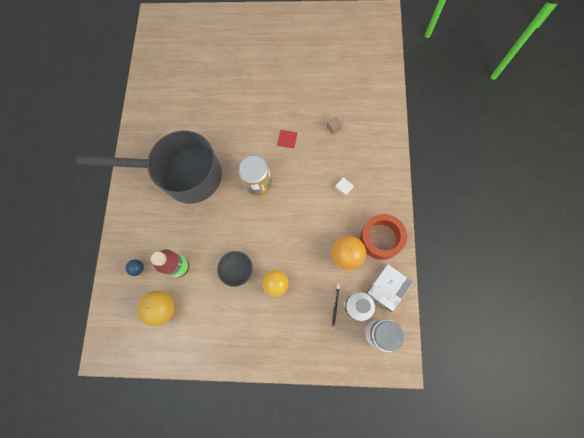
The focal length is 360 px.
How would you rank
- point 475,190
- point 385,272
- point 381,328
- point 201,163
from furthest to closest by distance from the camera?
point 475,190
point 201,163
point 385,272
point 381,328

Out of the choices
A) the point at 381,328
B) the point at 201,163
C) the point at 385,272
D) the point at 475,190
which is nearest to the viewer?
the point at 381,328

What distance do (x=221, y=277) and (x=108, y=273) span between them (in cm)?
30.3

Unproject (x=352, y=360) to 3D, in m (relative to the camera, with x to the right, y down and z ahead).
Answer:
(0.143, 0.335, 0.858)

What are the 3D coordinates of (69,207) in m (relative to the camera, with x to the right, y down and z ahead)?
(-1.012, -0.052, 1.649)

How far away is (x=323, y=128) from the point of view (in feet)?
3.34

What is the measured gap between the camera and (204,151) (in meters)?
1.01

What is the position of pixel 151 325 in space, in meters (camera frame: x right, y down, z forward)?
(-0.328, 0.248, 0.846)

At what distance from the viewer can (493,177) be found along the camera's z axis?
5.249 feet

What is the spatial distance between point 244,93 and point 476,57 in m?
1.32

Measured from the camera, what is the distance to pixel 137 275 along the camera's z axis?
91.5 cm

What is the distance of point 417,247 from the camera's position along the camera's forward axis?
153.5 centimetres

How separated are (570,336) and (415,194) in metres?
0.81

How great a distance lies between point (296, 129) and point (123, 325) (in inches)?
26.99

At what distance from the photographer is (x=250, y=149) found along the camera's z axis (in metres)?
1.01

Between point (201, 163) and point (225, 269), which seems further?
point (201, 163)

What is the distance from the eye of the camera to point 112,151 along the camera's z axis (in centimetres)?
171.4

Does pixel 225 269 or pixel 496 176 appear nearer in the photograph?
pixel 225 269

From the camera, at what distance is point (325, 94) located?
1047 millimetres

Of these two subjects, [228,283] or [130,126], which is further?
[130,126]

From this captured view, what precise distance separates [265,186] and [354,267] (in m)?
0.30

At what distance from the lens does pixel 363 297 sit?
2.586 feet

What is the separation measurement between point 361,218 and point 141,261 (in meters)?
0.58
